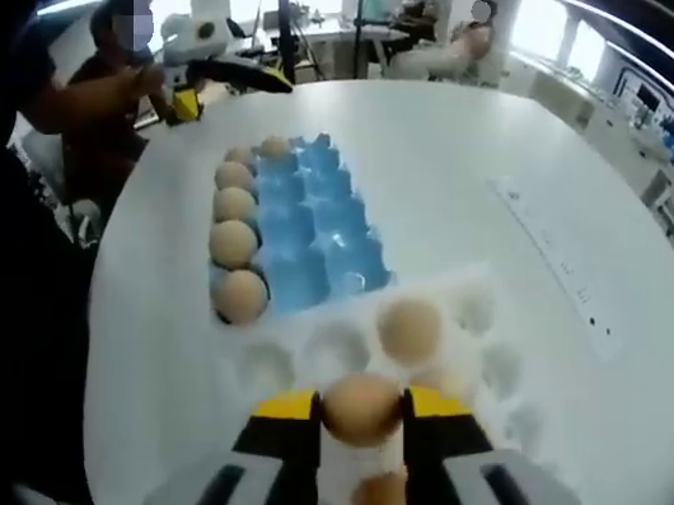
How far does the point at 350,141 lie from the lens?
1.227 feet

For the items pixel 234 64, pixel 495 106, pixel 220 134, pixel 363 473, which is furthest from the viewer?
pixel 495 106

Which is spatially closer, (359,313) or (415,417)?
(415,417)

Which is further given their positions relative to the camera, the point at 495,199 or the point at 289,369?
the point at 495,199

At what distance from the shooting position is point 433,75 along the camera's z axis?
166.5 centimetres

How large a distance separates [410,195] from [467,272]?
0.132 metres

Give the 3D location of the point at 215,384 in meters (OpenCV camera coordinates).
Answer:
(-0.088, 0.091, 0.157)

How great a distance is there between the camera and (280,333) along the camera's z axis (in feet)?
0.568

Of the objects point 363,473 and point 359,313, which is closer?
point 363,473

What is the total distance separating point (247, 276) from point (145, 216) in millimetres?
238

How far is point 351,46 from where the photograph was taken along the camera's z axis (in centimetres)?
166.5

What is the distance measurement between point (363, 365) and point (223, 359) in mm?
97

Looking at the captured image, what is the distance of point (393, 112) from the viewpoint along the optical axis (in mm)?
447

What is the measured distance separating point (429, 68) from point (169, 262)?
214.9 centimetres

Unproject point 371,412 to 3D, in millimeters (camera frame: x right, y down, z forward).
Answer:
(14, 68, 99)

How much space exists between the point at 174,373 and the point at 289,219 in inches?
6.81

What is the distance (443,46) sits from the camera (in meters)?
1.536

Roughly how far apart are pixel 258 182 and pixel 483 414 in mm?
282

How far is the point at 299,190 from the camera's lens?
26.1 centimetres

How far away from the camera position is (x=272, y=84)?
0.265 meters

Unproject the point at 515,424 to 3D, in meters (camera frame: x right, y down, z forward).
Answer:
(0.121, 0.119, 0.125)

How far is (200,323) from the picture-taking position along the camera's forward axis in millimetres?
206

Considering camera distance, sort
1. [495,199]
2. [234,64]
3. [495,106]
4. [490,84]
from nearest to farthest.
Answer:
[234,64] → [495,199] → [495,106] → [490,84]
